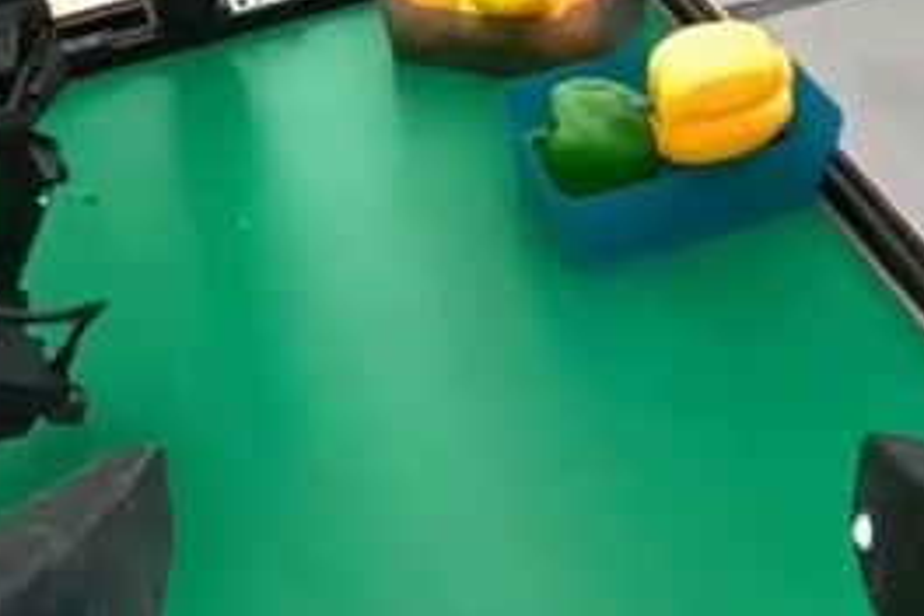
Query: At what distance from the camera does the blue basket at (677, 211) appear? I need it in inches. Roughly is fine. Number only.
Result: 27
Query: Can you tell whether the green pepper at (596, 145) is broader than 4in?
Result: nope
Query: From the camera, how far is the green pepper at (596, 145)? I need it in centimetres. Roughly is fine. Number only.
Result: 65
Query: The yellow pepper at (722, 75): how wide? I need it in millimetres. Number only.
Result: 86
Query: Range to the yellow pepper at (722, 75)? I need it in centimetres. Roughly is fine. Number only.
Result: 64
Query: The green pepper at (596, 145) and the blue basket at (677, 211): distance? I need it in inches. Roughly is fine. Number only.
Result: 3
